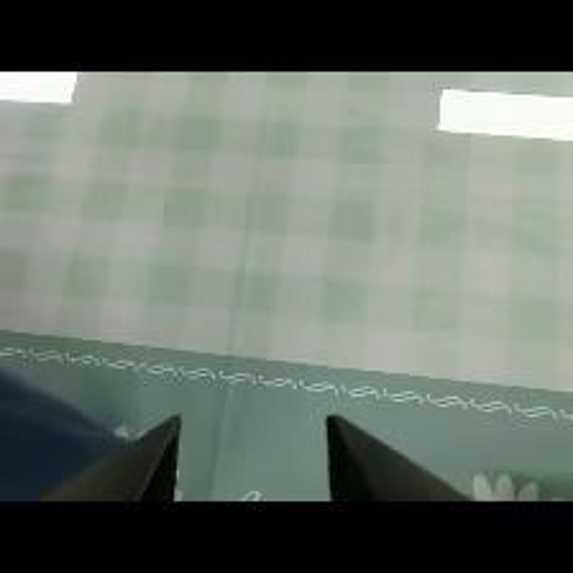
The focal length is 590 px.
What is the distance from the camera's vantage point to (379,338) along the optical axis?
513 millimetres

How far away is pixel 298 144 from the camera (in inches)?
22.63

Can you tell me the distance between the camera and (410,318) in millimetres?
516

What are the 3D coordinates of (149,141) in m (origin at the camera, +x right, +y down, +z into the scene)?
(-0.100, -0.179, 0.593)

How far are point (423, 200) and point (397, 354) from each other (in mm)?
149

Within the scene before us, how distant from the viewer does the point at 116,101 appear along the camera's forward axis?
611 millimetres

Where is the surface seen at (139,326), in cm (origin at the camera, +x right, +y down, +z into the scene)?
(-10.1, 0.7, 54.0)

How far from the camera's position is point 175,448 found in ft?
0.602

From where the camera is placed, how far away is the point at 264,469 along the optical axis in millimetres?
491

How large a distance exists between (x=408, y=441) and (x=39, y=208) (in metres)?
0.413

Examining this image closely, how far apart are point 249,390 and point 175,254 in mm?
149

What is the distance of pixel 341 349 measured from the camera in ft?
1.685

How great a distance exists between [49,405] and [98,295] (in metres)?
0.110

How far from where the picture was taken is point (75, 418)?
0.521m

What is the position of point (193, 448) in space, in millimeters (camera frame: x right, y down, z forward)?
(-48, 112, 502)

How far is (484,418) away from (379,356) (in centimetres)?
9.8

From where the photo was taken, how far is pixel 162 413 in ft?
1.688

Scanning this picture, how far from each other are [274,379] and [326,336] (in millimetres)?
60
